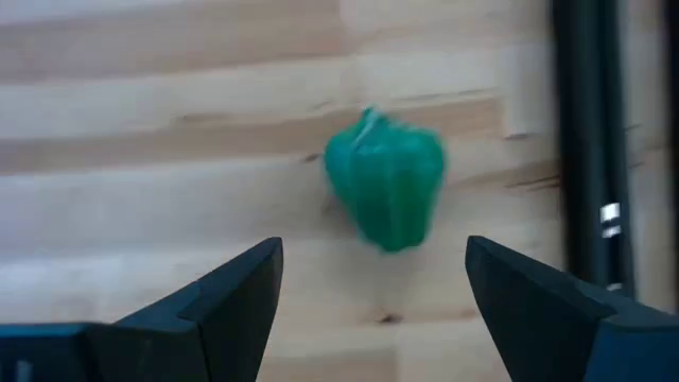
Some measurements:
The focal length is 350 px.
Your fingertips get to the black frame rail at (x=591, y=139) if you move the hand 10.0 cm right, 2.4 cm up and 5.8 cm forward.
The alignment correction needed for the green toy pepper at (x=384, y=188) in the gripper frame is 0.5 cm right and 1.0 cm up.
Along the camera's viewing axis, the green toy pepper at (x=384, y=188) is 13.5 cm out.
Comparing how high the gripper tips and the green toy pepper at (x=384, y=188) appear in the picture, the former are lower.
